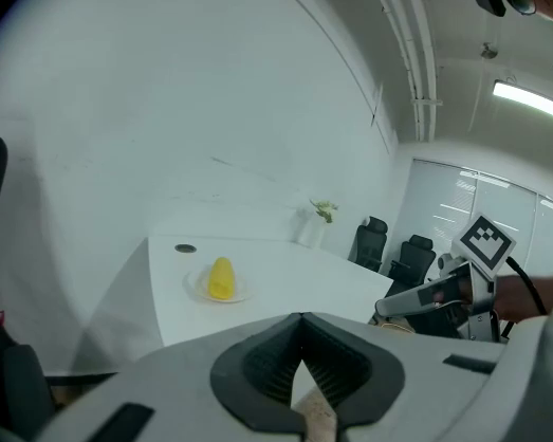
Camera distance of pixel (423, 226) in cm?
approx. 183.9 cm
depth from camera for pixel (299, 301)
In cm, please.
approx. 34.3 cm
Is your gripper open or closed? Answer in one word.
Open
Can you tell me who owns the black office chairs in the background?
No, I can't tell who owns the chairs from this photo.
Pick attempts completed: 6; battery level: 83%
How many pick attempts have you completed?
6 pick attempts
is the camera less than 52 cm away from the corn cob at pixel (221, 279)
yes
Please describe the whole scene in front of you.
A white table stands against a plain white wall, with a yellow object on a plate and a white vase holding a plant on it. Black office chairs and glass panels are in the background, and a device bearing a black-and-white square marker is on the right. My dark gripper fingers are at the bottom of the view.
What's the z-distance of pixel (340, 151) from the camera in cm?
approx. 111.3 cm
